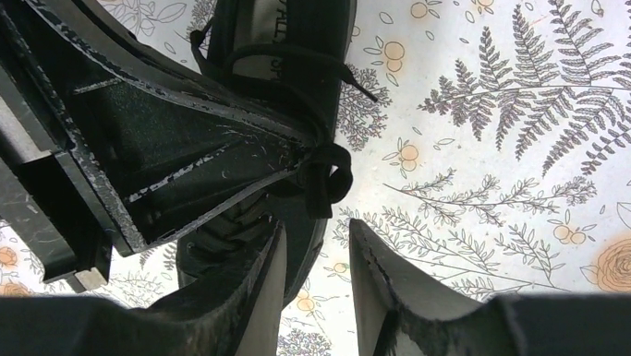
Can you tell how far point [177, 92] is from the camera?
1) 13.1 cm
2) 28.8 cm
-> 1
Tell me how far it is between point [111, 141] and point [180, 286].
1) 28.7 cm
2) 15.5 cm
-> 2
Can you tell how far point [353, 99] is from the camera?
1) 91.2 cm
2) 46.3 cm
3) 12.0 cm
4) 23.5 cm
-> 4
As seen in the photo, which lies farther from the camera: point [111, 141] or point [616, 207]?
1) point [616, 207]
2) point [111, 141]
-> 1
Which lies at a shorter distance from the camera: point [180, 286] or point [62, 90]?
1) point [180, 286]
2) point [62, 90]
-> 2
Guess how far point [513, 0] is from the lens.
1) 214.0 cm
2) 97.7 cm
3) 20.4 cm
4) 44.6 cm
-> 3
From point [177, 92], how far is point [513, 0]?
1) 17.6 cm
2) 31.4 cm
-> 1
